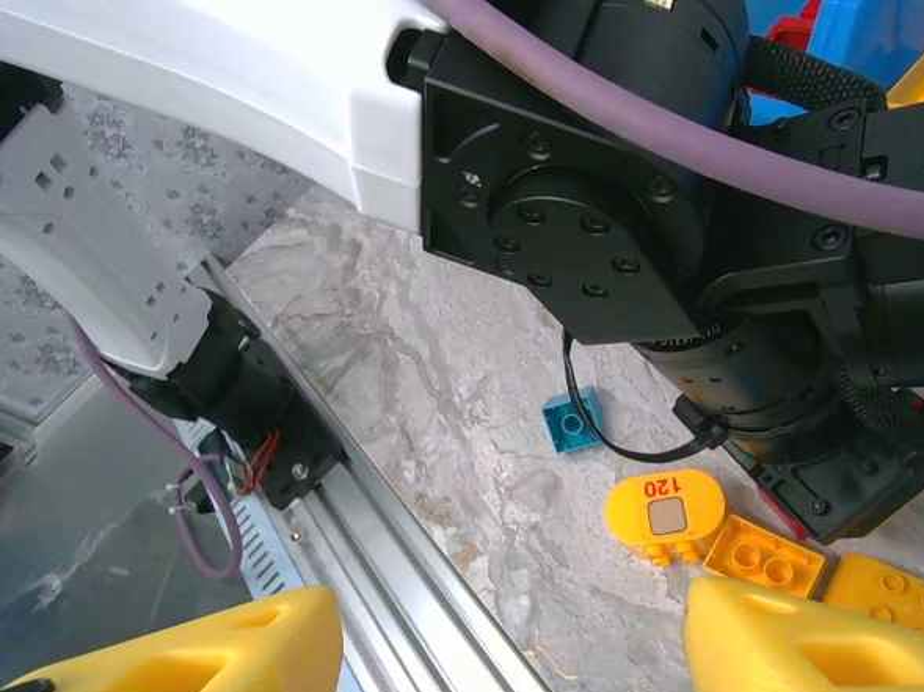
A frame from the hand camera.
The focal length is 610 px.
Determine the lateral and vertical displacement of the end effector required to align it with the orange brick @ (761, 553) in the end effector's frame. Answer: 5.0 inches right, 5.4 inches down.
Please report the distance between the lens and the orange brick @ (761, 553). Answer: 12.0 inches.
